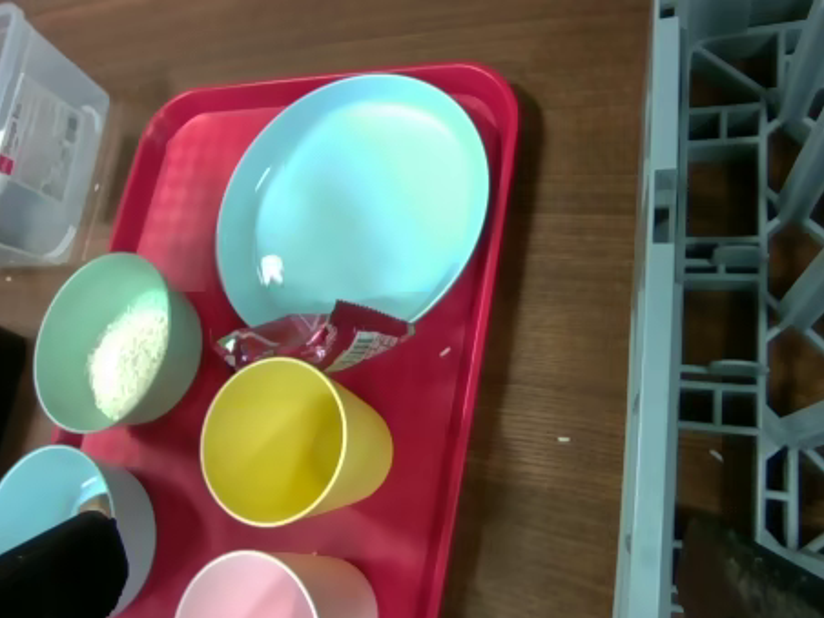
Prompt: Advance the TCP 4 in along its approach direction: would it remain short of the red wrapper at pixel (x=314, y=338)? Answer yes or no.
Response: yes

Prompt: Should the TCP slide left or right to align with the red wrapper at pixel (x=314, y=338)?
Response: left

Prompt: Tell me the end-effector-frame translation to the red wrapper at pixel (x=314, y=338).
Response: 1.6 in left / 2.2 in down / 7.7 in forward

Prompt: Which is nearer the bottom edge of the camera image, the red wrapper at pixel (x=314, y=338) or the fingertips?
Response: the fingertips

